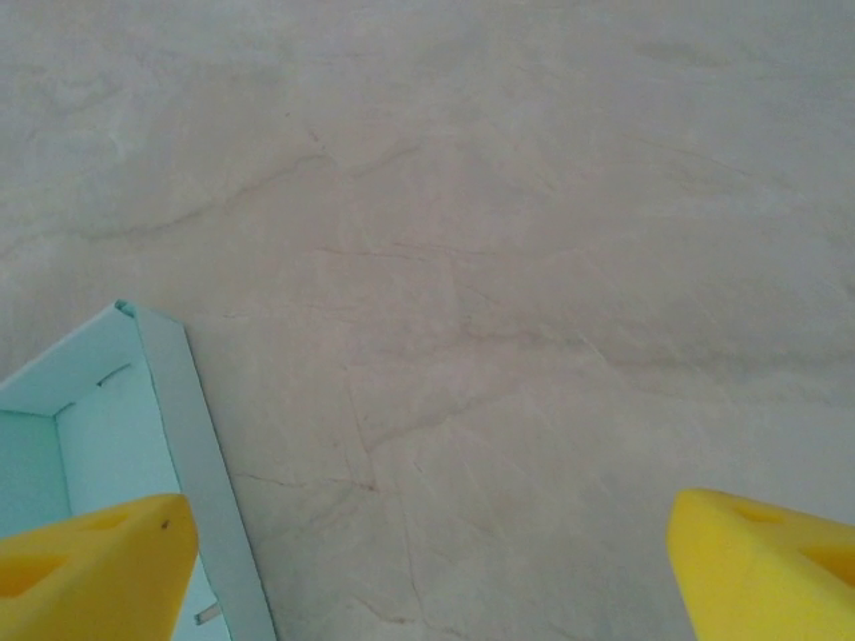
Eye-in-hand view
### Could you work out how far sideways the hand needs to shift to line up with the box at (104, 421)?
In the left-right direction, the box at (104, 421) is displaced from the claw by 0.182m to the left.

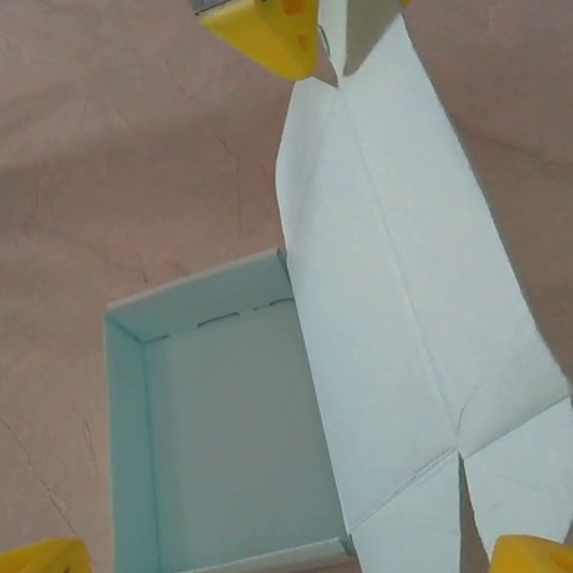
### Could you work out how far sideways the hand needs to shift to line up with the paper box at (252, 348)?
In the left-right direction, the paper box at (252, 348) is displaced from the claw by 0.018m to the left.

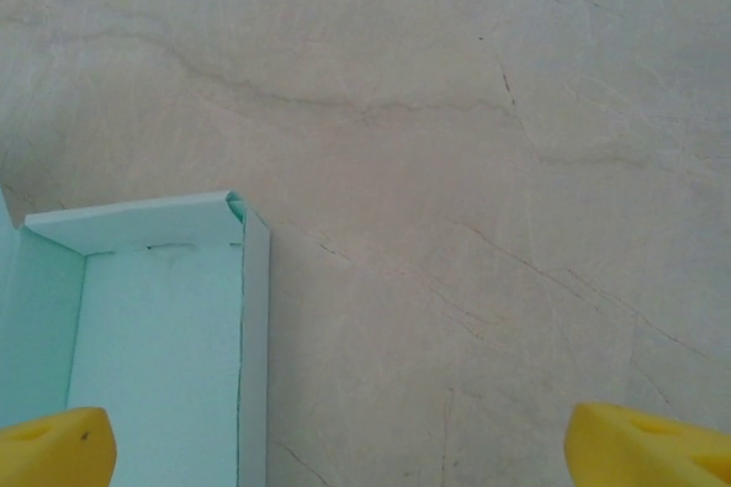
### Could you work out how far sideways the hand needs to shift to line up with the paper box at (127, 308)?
In the left-right direction, the paper box at (127, 308) is displaced from the claw by 0.101m to the left.

